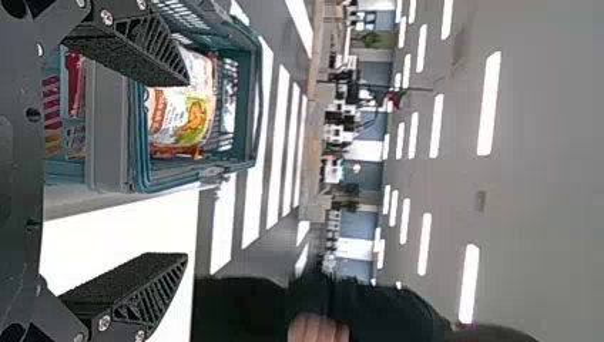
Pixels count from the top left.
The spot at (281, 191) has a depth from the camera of 4818 mm.
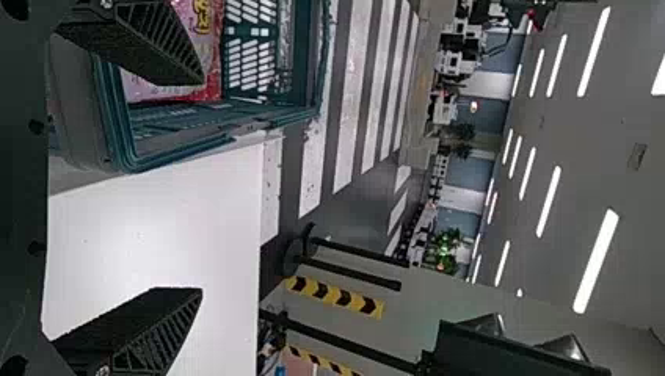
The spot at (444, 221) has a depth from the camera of 14971 mm.
